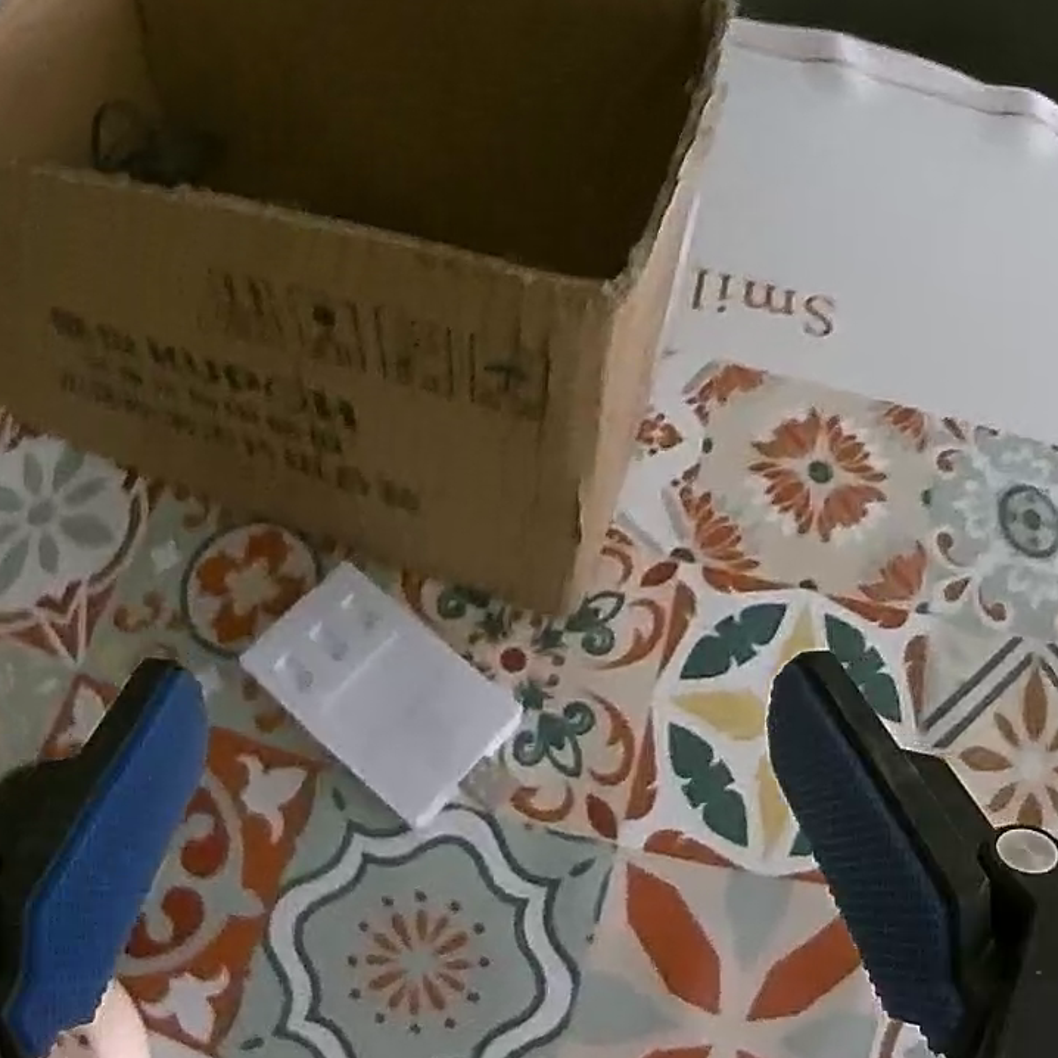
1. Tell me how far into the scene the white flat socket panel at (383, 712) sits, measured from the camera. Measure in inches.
10.1 inches.
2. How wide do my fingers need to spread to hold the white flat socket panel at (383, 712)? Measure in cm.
4.9 centimetres.
